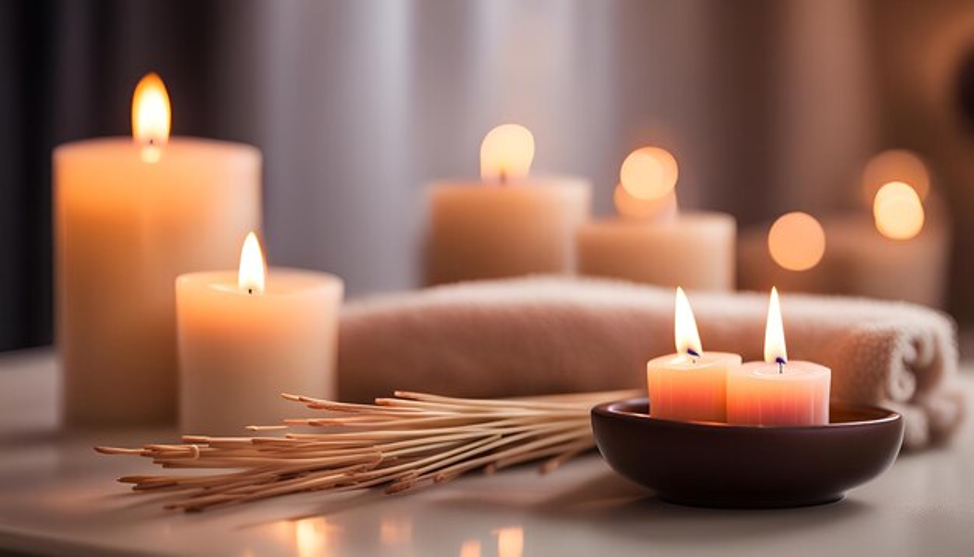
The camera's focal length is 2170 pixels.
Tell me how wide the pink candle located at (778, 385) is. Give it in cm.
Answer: roughly 4.2 centimetres
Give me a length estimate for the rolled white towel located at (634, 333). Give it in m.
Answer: roughly 0.282 metres
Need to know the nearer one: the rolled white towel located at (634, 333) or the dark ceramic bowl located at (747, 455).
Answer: the dark ceramic bowl
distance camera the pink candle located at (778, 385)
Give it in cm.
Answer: roughly 84.1 centimetres
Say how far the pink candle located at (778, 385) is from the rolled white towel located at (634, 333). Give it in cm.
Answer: roughly 15.9 centimetres
